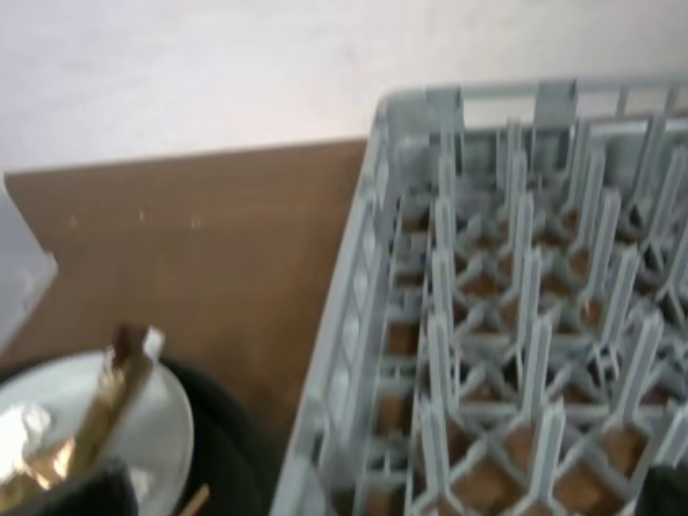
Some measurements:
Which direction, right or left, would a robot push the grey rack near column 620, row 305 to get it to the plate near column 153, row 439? Left
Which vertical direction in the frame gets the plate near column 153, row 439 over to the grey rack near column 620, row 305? Up
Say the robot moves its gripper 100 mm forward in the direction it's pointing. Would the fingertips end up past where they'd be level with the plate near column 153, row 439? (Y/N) N
